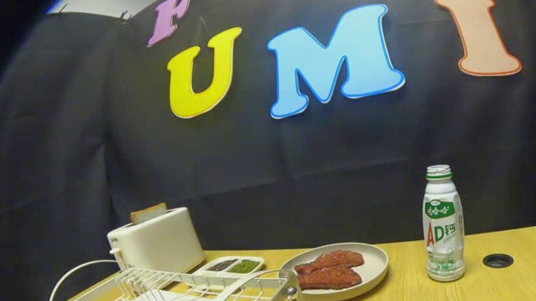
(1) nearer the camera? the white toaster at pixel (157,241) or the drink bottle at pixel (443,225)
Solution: The drink bottle is nearer the lens.
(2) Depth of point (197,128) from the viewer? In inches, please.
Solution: 32.9 in or so.
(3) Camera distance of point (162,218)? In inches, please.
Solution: Its depth is about 23.9 in.
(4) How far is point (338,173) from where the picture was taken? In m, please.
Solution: It's 0.616 m away.
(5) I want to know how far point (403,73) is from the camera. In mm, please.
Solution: Around 556 mm.
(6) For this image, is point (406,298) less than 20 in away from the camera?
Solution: yes
